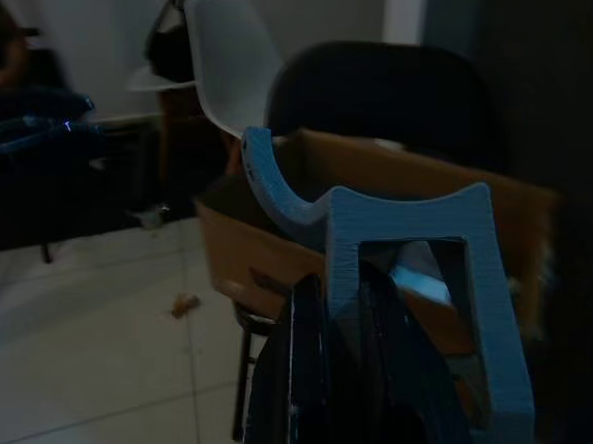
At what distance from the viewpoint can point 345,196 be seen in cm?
9.4

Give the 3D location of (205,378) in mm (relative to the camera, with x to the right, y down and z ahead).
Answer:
(-224, 384, 1046)

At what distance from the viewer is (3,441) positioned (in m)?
0.932

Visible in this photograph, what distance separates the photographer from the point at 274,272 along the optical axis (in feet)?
1.883

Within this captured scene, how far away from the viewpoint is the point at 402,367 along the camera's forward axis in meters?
0.070

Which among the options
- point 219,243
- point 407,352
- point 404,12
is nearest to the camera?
point 407,352

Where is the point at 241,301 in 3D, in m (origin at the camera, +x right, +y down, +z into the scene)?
(-0.087, 0.126, 0.675)

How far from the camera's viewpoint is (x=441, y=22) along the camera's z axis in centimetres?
83.5

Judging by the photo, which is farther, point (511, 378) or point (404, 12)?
point (404, 12)

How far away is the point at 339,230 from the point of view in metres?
0.092

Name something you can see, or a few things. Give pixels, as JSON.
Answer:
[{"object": "white plastic bracket", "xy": [422, 285]}]

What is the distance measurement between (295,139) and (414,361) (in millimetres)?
762

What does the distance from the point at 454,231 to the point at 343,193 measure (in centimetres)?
2.6

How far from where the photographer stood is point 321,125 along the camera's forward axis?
82.2 centimetres

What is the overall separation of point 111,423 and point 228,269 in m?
0.582

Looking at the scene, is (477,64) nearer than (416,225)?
No

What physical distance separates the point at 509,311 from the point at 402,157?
0.673 meters

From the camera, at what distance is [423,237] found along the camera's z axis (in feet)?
0.296
